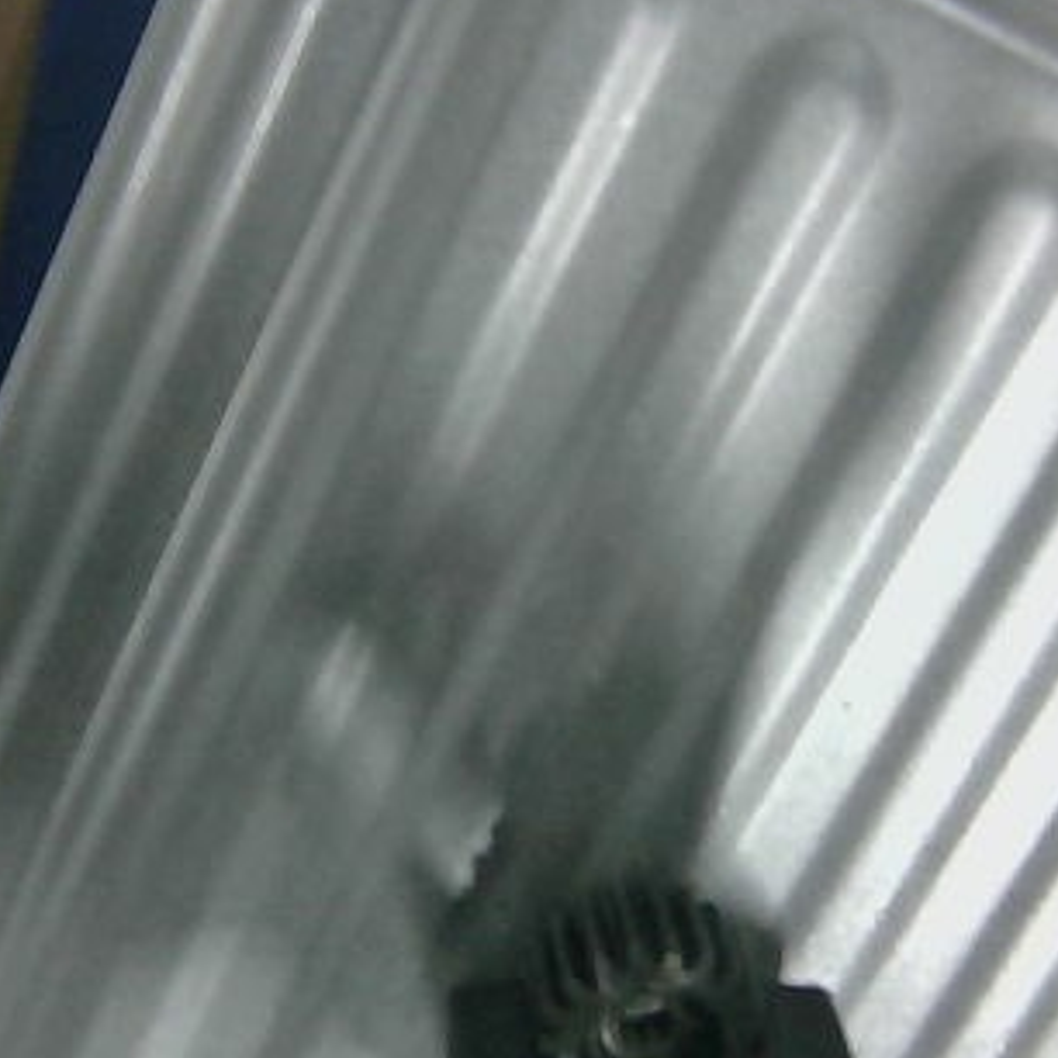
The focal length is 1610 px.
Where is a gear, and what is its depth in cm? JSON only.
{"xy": [641, 983], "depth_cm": 14.5}
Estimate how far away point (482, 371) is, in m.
0.135
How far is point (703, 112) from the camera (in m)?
0.131
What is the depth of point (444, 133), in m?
0.129
